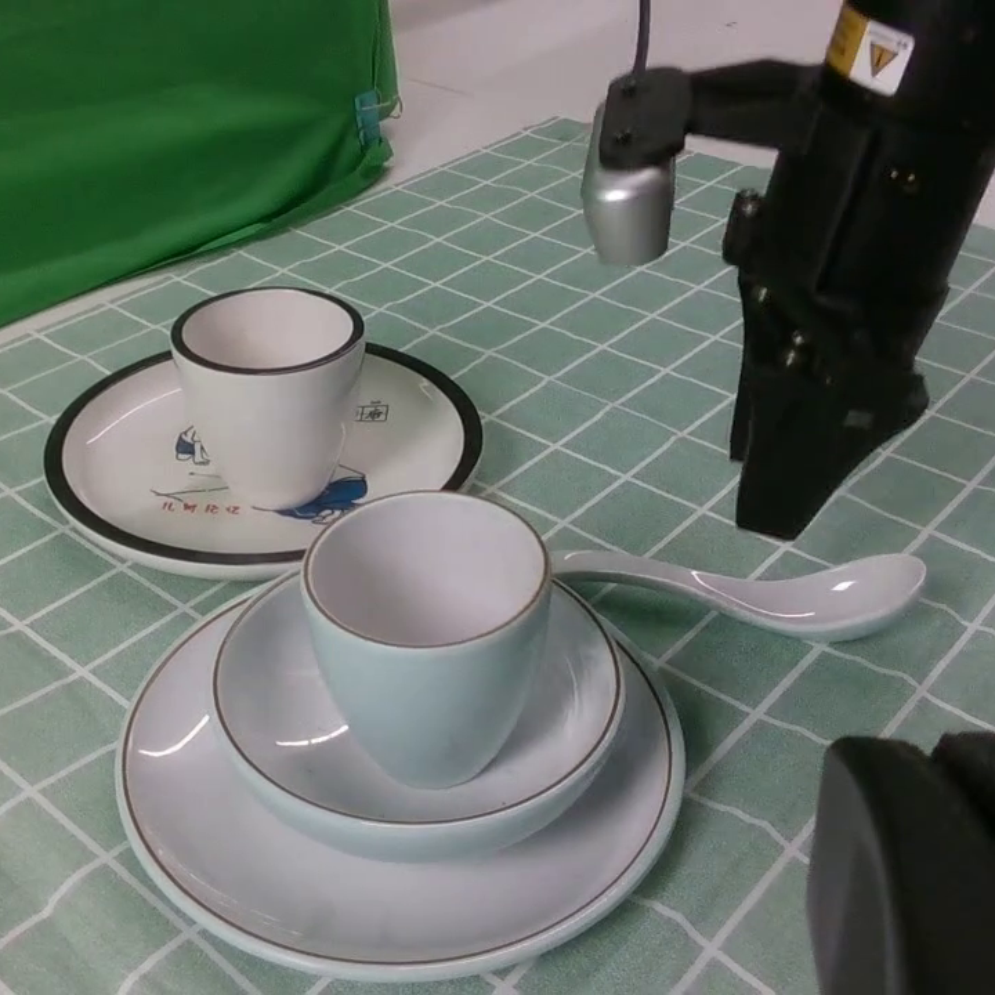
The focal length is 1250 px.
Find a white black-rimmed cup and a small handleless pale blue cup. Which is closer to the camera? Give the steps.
White black-rimmed cup: at (271, 340), depth: about 52.2 cm
Small handleless pale blue cup: at (424, 571), depth: about 39.6 cm
Depths: 39.6 < 52.2
Closer: small handleless pale blue cup
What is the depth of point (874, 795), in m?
0.103
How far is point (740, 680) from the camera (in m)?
0.457
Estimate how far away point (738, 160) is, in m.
0.892
